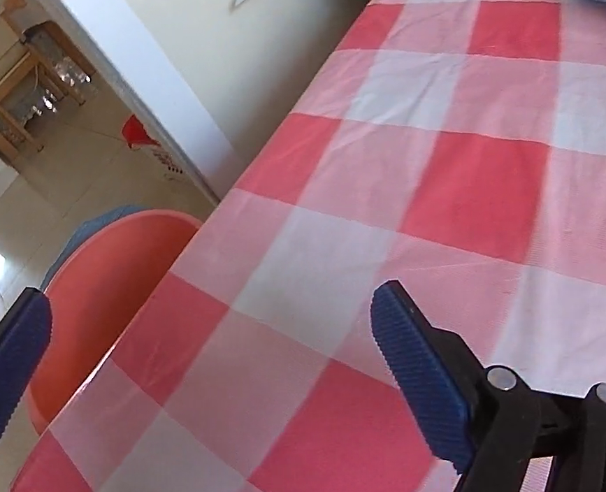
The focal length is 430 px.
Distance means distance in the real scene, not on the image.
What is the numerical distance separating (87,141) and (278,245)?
1.874 m

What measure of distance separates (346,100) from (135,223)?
0.231 metres

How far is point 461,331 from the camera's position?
14.3 centimetres

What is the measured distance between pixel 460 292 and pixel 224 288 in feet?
0.347

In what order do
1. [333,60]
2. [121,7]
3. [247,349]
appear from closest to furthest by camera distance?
[247,349] → [333,60] → [121,7]

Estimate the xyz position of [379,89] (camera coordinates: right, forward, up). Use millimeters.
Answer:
(45, 222, 83)

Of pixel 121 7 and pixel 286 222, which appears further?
pixel 121 7

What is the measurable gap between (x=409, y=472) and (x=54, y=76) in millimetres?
2514

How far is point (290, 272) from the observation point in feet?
0.616

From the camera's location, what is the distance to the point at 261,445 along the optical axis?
0.492 ft

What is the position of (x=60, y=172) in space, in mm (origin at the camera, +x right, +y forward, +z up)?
(-1092, 1694, 312)

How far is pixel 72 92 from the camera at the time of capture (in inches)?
80.03

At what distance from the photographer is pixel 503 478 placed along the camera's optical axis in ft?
0.188

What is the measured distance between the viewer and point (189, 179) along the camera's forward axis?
48.03 inches

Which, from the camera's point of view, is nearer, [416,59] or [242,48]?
[416,59]

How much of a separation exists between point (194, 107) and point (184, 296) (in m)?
0.270

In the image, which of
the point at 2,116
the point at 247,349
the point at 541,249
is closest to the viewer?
the point at 541,249

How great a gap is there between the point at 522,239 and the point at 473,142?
5.4 centimetres

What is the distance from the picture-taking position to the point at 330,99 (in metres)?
0.234

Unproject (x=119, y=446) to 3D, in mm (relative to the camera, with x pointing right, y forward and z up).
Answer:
(-78, 170, -97)

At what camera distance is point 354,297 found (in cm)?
16.9

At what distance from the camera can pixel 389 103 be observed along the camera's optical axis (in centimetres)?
21.4

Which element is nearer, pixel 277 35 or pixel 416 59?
pixel 416 59
